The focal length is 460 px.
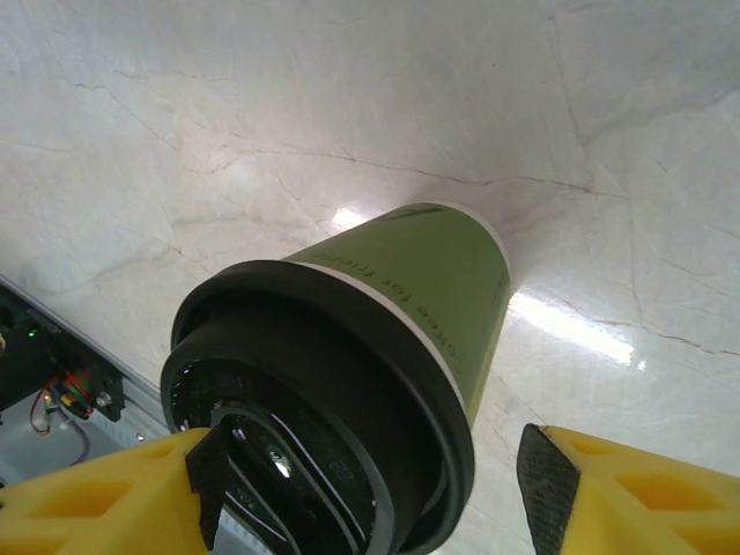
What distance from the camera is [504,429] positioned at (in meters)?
0.224

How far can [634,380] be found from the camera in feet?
0.595

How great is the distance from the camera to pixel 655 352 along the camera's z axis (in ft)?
0.567

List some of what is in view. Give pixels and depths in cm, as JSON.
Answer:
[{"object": "takeout coffee", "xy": [427, 266], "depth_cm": 12.6}]

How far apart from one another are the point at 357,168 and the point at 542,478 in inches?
6.00

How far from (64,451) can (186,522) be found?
55.3 centimetres

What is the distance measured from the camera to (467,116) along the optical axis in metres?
0.170

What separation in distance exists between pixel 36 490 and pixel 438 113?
0.164m

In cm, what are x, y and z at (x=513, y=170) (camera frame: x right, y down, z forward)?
(5.6, -4.1, 17.0)

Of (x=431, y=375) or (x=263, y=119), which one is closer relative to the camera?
(x=431, y=375)

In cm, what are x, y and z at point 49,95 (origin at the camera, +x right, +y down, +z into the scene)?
(-20.2, -11.8, 28.9)

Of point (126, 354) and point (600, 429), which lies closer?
point (600, 429)

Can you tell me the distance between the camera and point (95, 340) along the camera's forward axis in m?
0.403

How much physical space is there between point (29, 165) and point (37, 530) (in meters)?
0.368

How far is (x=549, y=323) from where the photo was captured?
189 mm

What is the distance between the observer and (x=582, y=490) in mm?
66

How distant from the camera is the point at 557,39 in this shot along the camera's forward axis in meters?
0.146

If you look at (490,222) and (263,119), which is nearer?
(490,222)
